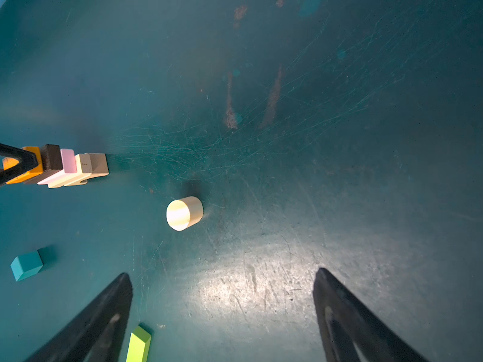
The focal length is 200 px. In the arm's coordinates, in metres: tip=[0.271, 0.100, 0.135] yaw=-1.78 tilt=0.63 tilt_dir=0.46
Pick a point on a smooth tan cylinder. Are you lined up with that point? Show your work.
Smooth tan cylinder: pixel (186, 209)
Where the gripper would land if it went straight down: (265, 219)
Gap right in the image ≈ -0.076 m
Gap up in the image ≈ 0.010 m
Image right, in the arm's axes = (cos(yaw), sin(yaw)) = (cos(-1.78), sin(-1.78)) = (-0.208, -0.978)
Image up, in the arm's axes = (-sin(yaw), cos(yaw)) = (0.978, -0.208)
Move = gap right · image right + gap up · image up = -0.076 · (-0.208, -0.978) + 0.010 · (0.978, -0.208) = (0.026, 0.072) m
Target = tip + move = (0.271, 0.100) + (0.026, 0.072) = (0.297, 0.172) m
Length of the move = √(0.026² + 0.072²) = 0.077 m
Lined up (within 0.02 m)? 0.077 ≥ 0.02, so no
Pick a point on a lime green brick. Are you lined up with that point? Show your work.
Lime green brick: pixel (140, 341)
Where the gripper would land if it went straight down: (265, 219)
Gap right in the image ≈ -0.159 m
Gap up in the image ≈ -0.161 m
Image right, in the arm's axes = (cos(yaw), sin(yaw)) = (cos(-1.78), sin(-1.78)) = (-0.208, -0.978)
Image up, in the arm's axes = (-sin(yaw), cos(yaw)) = (0.978, -0.208)
Move = gap right · image right + gap up · image up = -0.159 · (-0.208, -0.978) + (-0.161) · (0.978, -0.208) = (-0.124, 0.189) m
Target = tip + move = (0.271, 0.100) + (-0.124, 0.189) = (0.147, 0.289) m
Length of the move = √((-0.124)² + 0.189²) = 0.226 m
Lined up (within 0.02 m)? 0.226 ≥ 0.02, so no
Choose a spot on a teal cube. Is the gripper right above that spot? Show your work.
Teal cube: pixel (27, 264)
Where the gripper would land if it went straight down: (265, 219)
Gap right in the image ≈ -0.400 m
Gap up in the image ≈ -0.105 m
Image right, in the arm's axes = (cos(yaw), sin(yaw)) = (cos(-1.78), sin(-1.78)) = (-0.208, -0.978)
Image up, in the arm's axes = (-sin(yaw), cos(yaw)) = (0.978, -0.208)
Move = gap right · image right + gap up · image up = -0.400 · (-0.208, -0.978) + (-0.105) · (0.978, -0.208) = (-0.019, 0.413) m
Target = tip + move = (0.271, 0.100) + (-0.019, 0.413) = (0.252, 0.513) m
Length of the move = √((-0.019)² + 0.413²) = 0.413 m
Lined up (within 0.02 m)? 0.413 ≥ 0.02, so no
